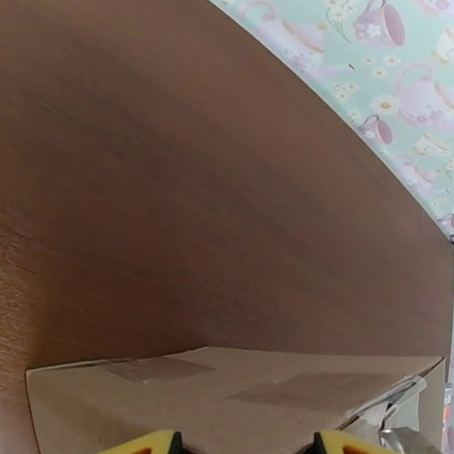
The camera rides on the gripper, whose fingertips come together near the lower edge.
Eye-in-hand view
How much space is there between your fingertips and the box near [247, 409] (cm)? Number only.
3.0
